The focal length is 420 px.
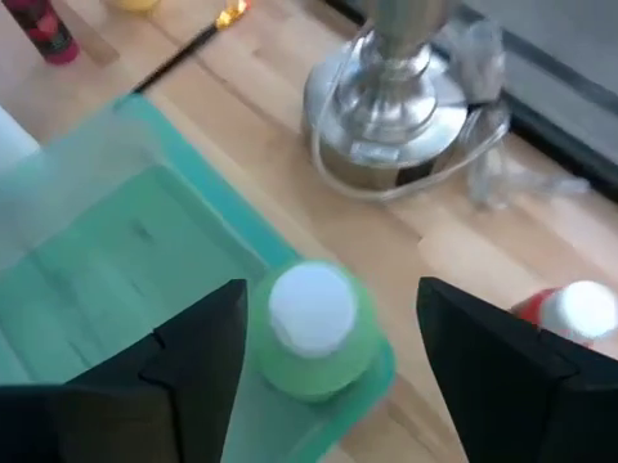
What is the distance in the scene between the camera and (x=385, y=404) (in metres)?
0.268

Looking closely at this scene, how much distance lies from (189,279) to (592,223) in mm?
306

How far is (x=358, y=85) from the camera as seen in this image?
30.0 centimetres

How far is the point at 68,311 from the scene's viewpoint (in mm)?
291

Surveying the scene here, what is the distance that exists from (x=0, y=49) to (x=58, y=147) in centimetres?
21.7

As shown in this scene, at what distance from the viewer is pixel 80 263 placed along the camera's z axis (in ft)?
1.001

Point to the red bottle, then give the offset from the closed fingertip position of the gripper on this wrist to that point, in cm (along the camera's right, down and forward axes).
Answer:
(573, 313), offset (11.3, 2.0, 8.2)

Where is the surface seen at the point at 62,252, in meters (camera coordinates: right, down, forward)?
(-0.186, 0.016, 0.308)

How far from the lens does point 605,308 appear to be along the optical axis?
19.2 centimetres

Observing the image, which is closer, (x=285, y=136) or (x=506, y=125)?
(x=506, y=125)

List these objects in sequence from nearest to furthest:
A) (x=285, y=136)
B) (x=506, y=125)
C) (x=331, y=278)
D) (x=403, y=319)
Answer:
(x=331, y=278) → (x=403, y=319) → (x=506, y=125) → (x=285, y=136)

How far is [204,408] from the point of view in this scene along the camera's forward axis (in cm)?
7.1

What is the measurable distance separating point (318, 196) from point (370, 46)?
0.114m

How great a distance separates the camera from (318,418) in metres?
0.263

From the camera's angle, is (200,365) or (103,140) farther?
(103,140)

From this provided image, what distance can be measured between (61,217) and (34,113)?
121 mm

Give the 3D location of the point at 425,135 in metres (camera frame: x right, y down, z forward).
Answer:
(0.086, -0.071, 0.308)

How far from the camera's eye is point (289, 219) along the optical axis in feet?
1.051
